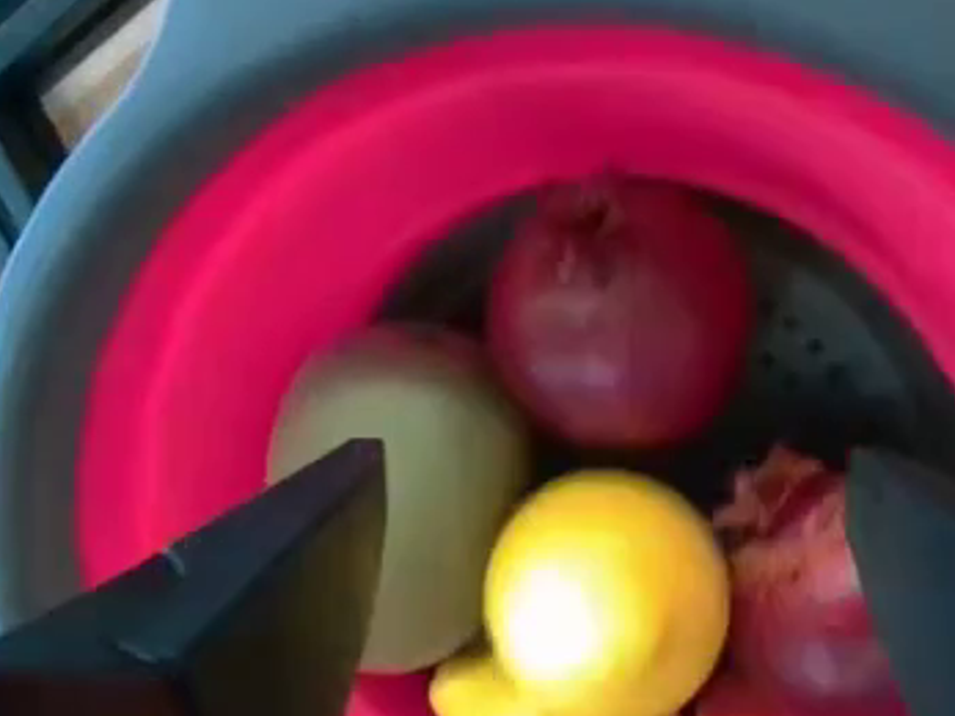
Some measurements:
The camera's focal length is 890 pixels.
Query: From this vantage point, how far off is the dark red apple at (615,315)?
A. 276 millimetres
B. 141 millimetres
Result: B
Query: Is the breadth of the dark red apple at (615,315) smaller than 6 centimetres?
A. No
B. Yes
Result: B
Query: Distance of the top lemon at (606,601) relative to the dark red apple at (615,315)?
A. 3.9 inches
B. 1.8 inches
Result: B
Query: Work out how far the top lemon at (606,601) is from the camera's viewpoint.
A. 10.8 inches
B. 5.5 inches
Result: B
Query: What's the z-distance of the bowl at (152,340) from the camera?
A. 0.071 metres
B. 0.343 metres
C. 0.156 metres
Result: C
